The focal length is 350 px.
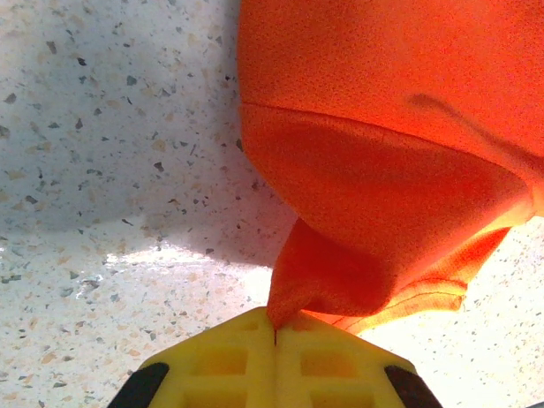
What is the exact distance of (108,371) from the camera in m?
0.125

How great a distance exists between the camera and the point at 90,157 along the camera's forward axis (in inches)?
3.93

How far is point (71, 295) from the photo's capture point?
0.110 m

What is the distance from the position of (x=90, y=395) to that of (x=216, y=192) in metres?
0.088

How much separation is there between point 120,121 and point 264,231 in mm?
63

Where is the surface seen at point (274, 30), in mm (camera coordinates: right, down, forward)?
(1, -52, 102)

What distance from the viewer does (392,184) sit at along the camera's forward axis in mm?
117

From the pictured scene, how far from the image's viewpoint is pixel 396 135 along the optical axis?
11.9cm

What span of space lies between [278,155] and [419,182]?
5.1 centimetres

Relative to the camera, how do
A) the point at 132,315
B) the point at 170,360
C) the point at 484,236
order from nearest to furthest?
the point at 170,360 → the point at 132,315 → the point at 484,236

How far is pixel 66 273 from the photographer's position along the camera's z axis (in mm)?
108

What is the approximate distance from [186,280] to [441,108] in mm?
113

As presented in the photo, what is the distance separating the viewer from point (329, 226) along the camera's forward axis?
11.1cm

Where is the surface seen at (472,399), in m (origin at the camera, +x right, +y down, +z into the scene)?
(0.144, 0.141, 0.247)

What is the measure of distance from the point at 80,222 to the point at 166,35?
0.061 metres

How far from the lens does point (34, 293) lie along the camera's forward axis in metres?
0.106

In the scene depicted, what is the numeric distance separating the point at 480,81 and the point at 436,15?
0.113 ft

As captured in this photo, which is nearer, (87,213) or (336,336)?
(336,336)

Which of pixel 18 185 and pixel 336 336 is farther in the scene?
pixel 18 185

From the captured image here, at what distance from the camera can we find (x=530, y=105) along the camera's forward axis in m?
0.145

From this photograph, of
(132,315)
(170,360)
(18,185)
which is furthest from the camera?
(132,315)

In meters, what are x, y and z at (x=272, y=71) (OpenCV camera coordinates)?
(0.000, -0.040, 0.104)
